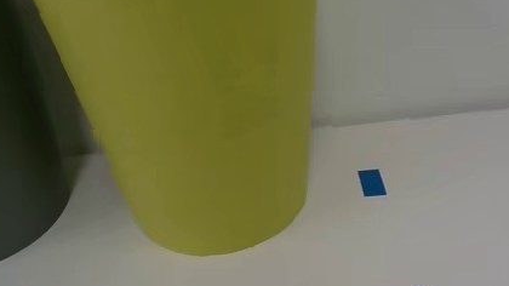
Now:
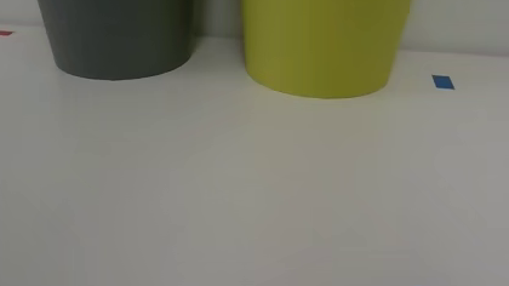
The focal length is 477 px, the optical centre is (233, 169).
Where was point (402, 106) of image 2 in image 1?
[325, 244]
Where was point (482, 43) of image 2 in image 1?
[413, 102]
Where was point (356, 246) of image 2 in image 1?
out of view
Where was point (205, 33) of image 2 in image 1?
[90, 150]
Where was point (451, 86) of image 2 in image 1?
[381, 190]
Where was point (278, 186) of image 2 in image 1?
out of view
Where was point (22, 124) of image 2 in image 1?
out of view
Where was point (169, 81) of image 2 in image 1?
[38, 258]
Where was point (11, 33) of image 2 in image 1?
out of view
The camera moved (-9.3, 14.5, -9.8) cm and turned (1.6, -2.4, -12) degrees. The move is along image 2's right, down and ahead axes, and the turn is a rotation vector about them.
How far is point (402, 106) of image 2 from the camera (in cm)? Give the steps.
Same point in image 1: (325, 244)
Lens distortion: small
Without the rotation = (325, 244) rotated by (-1.6, 2.4, 12) degrees = (327, 278)
Parallax in y = 278 - 106 = 172 px
Pixels from centre = 278 - 169 = 109 px
Depth = (focal length * move down - pixels from centre * move ahead) / parallax = (477 * 14.5 - 109 * (-9.8)) / 172 = (6916.5 - (-1068.2)) / 172 = 7984.7 / 172 = 46.4 cm
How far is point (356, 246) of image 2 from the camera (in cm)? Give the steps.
Same point in image 1: out of view, so can't triangulate
Depth by eye ≈ 28.8 cm
